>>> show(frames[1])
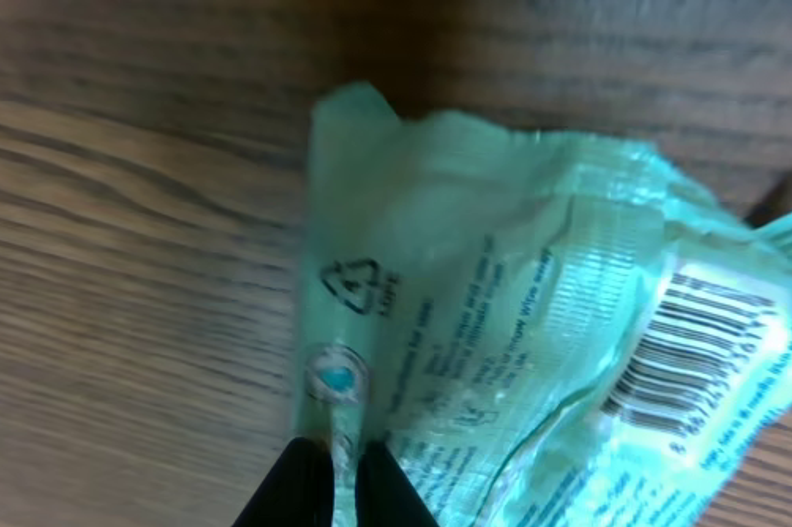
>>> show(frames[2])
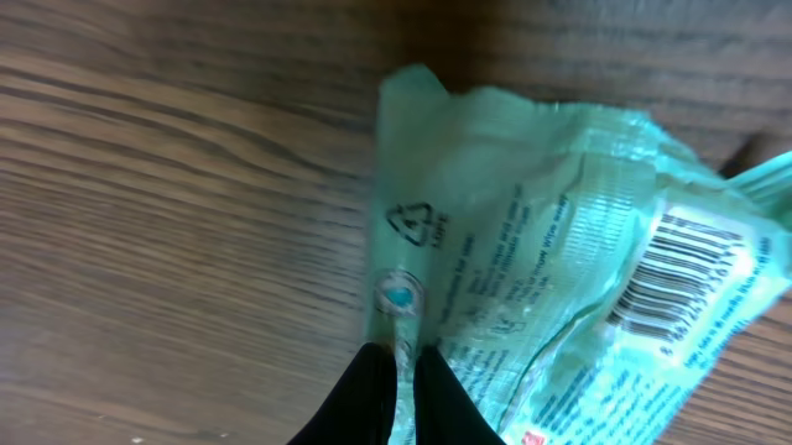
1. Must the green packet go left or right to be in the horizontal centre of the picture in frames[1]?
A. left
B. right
A
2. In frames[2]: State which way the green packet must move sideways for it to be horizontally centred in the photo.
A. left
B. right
A
